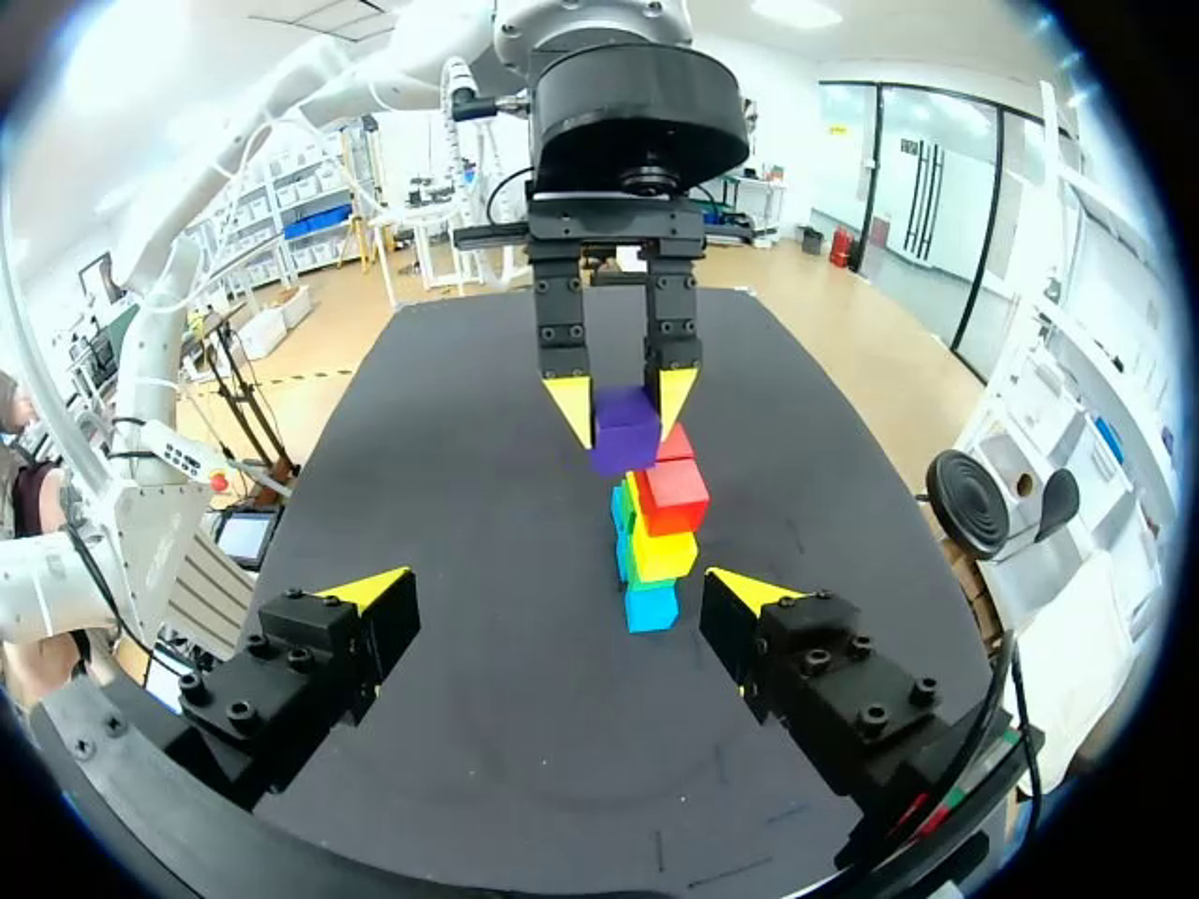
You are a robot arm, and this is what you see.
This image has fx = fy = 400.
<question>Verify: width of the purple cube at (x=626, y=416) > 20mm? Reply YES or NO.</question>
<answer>YES</answer>
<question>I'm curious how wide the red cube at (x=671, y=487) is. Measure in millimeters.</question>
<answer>around 35mm</answer>
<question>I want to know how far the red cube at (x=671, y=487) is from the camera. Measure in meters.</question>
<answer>around 0.203m</answer>
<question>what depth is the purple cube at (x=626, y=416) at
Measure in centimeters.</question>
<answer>around 18.3cm</answer>
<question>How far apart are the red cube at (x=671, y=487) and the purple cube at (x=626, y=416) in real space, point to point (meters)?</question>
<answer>around 0.050m</answer>
